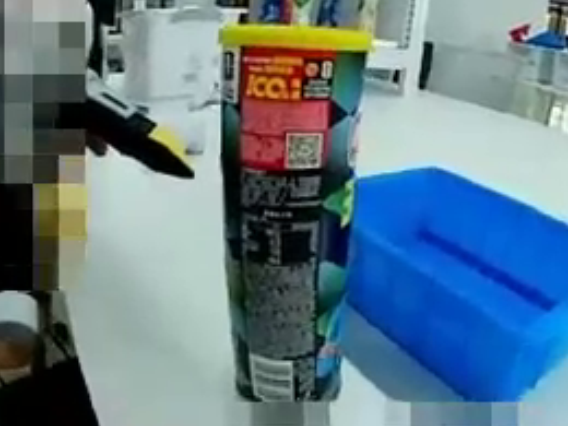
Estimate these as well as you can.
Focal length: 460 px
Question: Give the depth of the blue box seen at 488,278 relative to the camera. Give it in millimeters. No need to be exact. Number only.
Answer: 388

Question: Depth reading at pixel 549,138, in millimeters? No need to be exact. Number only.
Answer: 959

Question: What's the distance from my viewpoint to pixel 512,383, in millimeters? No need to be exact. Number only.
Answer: 230

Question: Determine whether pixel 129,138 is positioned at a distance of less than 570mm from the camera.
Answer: yes

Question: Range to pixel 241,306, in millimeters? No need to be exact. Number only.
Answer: 234

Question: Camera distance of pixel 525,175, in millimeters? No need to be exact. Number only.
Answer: 677

